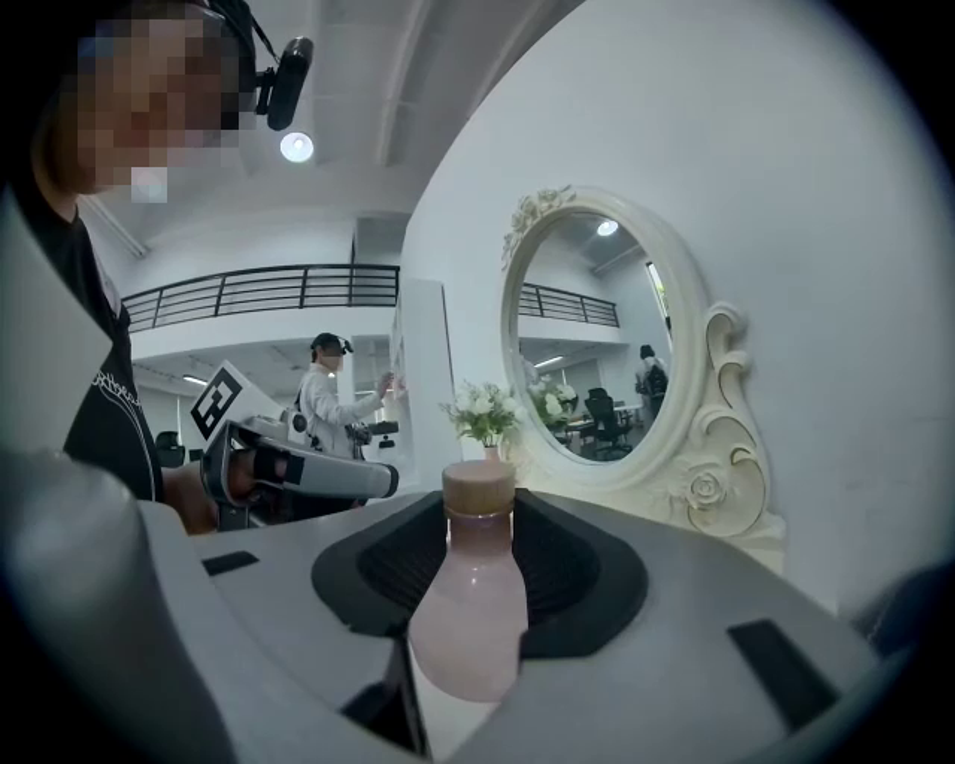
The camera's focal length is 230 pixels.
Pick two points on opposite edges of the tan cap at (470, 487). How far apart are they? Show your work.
Actual size ≈ 3.2 cm
Edges: (442, 487), (514, 487)
Apparent size = 514 - 442 = 72 px
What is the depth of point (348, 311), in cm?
322.0
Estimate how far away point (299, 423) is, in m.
0.19
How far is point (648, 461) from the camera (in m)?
0.30
